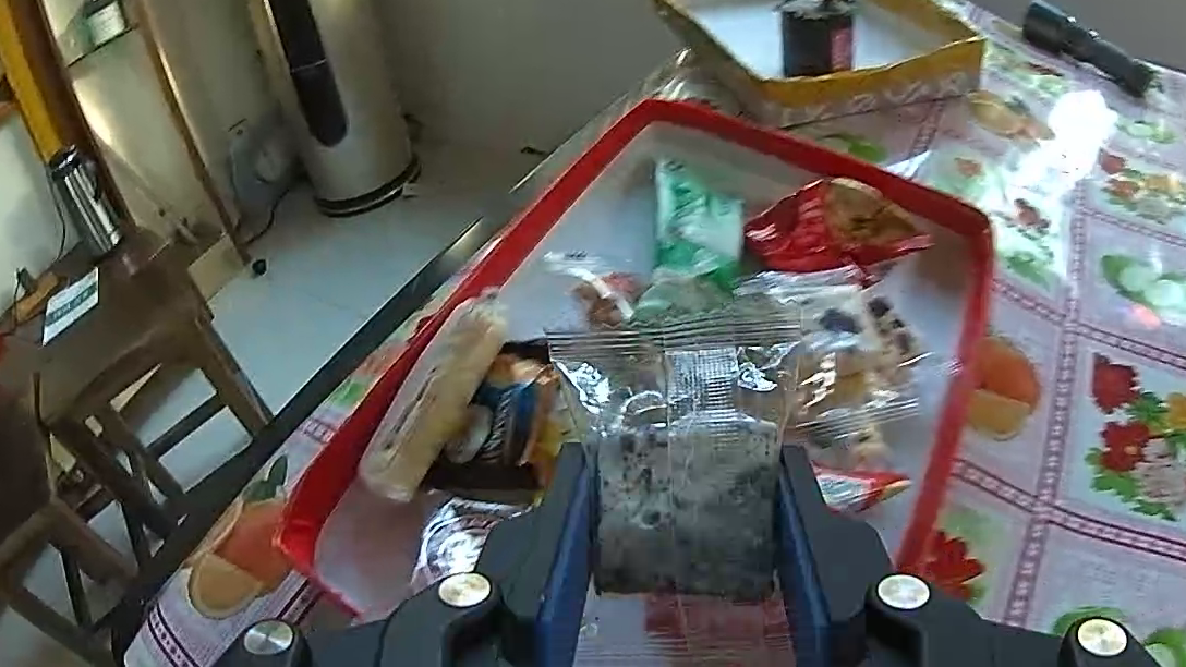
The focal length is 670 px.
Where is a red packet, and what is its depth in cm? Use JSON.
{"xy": [834, 225], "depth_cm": 28.7}
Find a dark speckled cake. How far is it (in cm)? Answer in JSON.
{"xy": [681, 513], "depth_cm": 10.5}
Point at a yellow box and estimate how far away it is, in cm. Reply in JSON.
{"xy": [867, 88], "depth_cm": 41.8}
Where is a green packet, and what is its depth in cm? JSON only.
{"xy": [692, 219], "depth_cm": 30.1}
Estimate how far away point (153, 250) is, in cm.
128.6
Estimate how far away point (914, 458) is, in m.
0.249
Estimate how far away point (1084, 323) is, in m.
0.327
